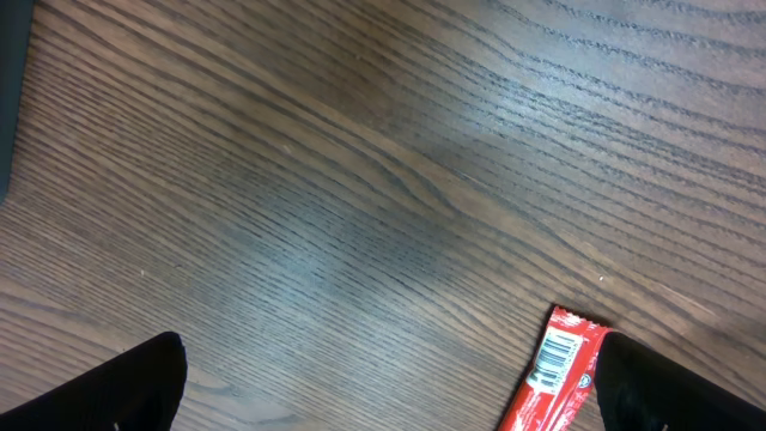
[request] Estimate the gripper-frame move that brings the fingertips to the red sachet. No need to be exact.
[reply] 9 cm to the right / 9 cm down / 7 cm forward
